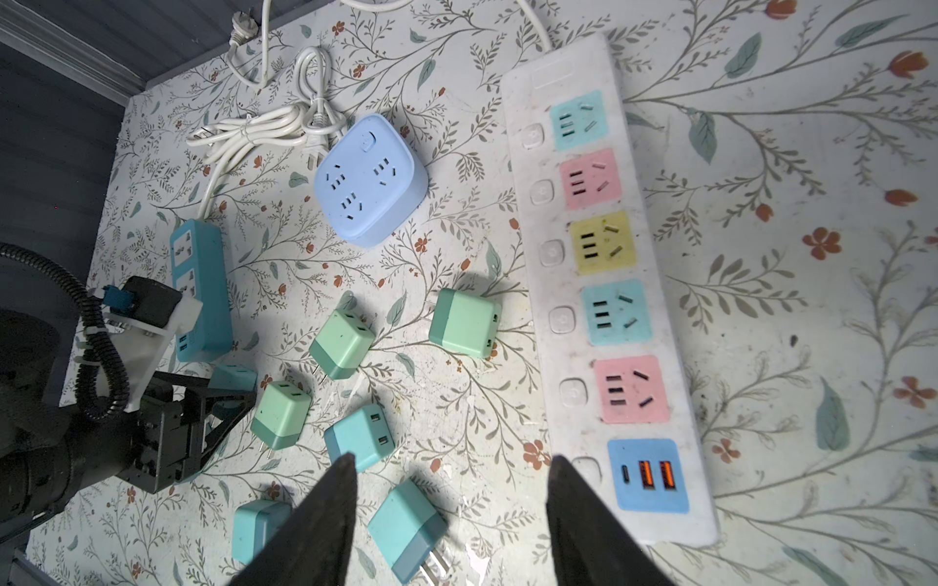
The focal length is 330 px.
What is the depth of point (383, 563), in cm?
26.3
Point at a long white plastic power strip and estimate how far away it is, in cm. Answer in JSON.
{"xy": [620, 411], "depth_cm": 18.9}
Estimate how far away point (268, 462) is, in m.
0.33
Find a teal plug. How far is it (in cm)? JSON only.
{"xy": [359, 434], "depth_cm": 26.1}
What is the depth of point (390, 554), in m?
0.23
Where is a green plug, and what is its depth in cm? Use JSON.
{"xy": [464, 326], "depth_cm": 24.1}
